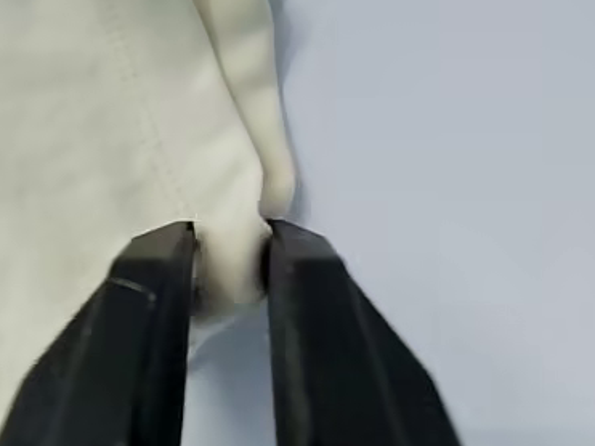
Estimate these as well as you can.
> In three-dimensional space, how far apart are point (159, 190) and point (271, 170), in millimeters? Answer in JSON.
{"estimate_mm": 23}
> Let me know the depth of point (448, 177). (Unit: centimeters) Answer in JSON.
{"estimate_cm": 10.0}
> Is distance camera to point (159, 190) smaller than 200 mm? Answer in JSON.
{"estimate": true}
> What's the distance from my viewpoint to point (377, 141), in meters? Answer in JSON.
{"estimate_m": 0.101}
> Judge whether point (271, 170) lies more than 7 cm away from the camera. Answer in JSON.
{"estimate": true}
